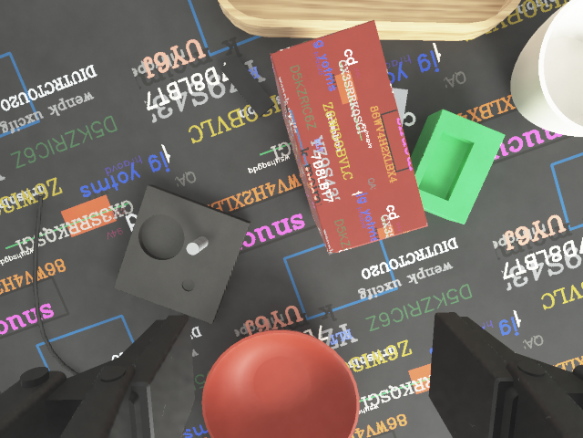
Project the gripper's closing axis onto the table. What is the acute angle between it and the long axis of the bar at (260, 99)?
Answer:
About 51 degrees.
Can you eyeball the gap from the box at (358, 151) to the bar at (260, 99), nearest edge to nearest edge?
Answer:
About 0.6 in.
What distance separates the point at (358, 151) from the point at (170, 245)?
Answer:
About 11.0 in.
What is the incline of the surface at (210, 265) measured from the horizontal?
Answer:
About 0 degrees.
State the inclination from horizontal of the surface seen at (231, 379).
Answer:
About 37 degrees.
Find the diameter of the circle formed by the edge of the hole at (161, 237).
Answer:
About 2.0 in.
